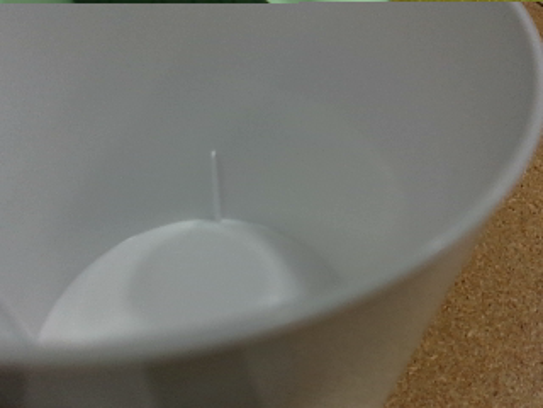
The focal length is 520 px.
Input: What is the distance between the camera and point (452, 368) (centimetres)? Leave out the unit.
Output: 19.2
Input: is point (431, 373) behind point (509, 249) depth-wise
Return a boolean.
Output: False
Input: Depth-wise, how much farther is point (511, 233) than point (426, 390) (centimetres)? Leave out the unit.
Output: 4.1
